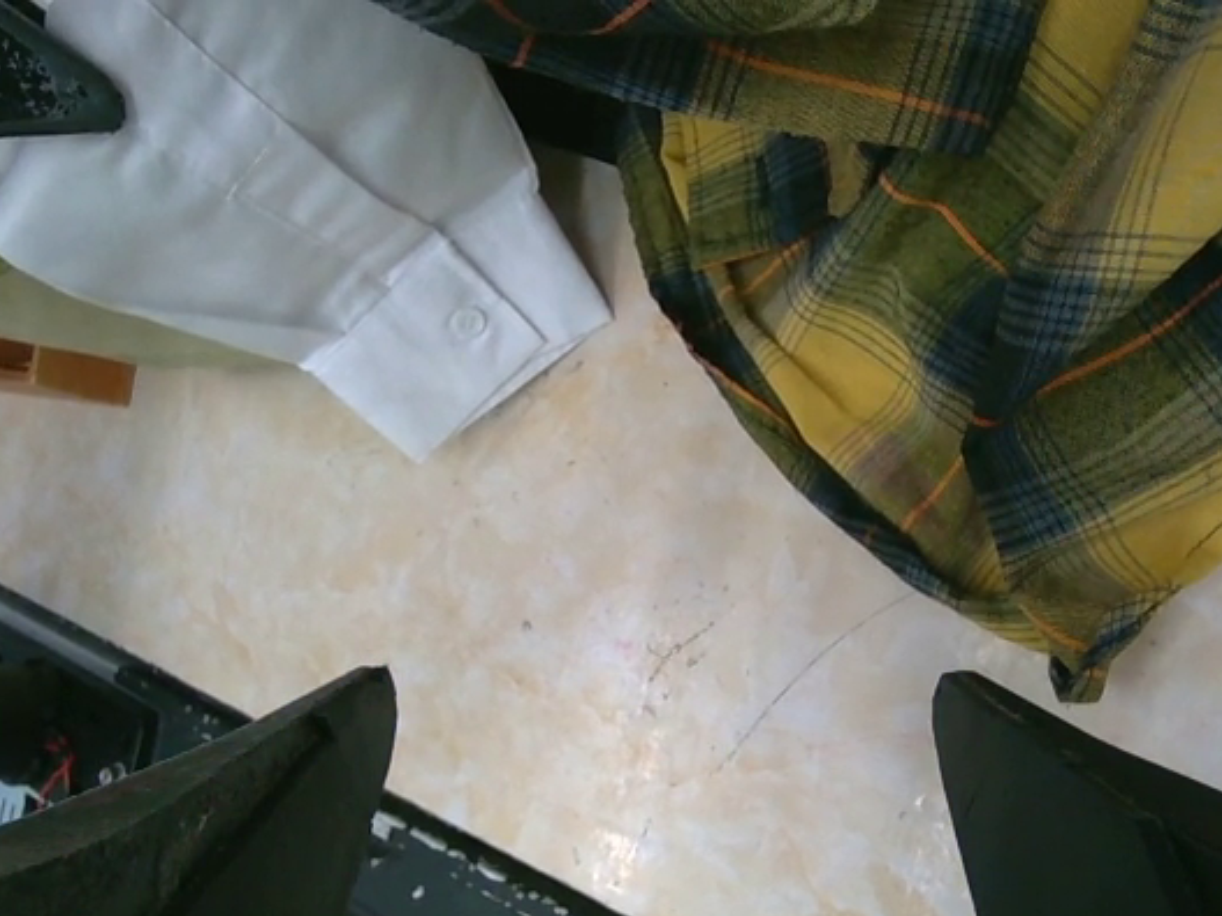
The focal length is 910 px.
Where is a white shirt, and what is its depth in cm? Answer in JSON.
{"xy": [314, 191], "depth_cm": 25.6}
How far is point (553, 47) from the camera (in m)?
0.19
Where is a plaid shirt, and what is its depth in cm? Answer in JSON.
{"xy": [1072, 288], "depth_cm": 20.4}
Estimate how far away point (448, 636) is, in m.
0.37
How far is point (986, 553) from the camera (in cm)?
26.5
